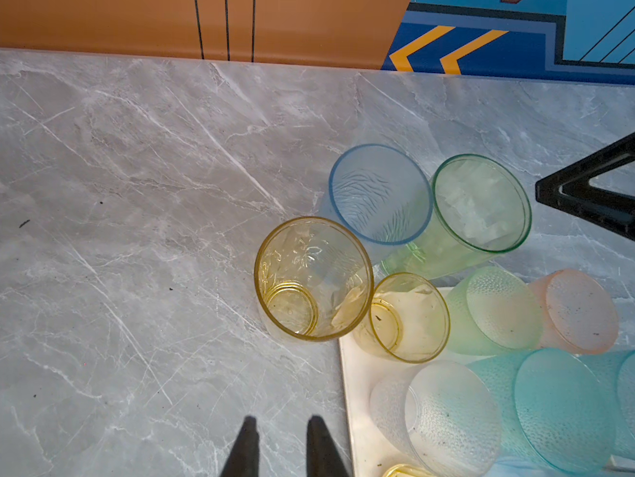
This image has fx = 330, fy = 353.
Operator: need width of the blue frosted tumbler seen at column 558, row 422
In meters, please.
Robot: 0.081 metres
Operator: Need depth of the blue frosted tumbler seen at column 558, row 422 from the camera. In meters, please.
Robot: 0.232 metres
